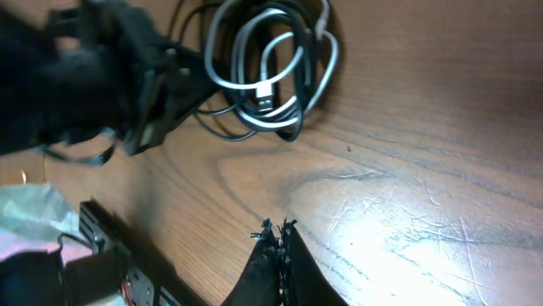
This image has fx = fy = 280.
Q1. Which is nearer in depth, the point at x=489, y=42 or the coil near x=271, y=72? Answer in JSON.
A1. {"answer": "point at x=489, y=42"}

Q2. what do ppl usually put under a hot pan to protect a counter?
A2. a trivet

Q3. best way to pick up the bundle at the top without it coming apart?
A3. Grip it around several loops at once and lift slowly so no loose strand snags.

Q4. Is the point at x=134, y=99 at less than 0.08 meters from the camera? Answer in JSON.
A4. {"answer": false}

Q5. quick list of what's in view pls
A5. coiled cables, scratched brown tabletop, black gripper parts, blurry stuff at lower left

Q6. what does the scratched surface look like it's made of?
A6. wood, or a wood-look laminate

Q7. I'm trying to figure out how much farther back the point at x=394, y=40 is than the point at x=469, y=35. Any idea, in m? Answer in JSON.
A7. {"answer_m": 0.025}

